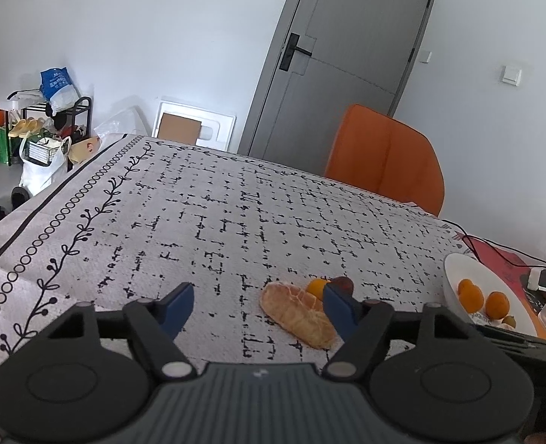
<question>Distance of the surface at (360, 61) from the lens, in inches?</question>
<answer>56.0 in</answer>
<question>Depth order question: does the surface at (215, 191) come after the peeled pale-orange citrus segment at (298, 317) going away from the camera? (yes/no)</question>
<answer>yes</answer>
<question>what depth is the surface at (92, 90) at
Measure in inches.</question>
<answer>52.3 in</answer>
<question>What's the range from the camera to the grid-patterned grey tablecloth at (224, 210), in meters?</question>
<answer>0.312 m</answer>
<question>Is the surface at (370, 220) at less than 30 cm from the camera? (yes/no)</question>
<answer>no</answer>
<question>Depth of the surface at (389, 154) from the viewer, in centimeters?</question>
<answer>80.3 cm</answer>
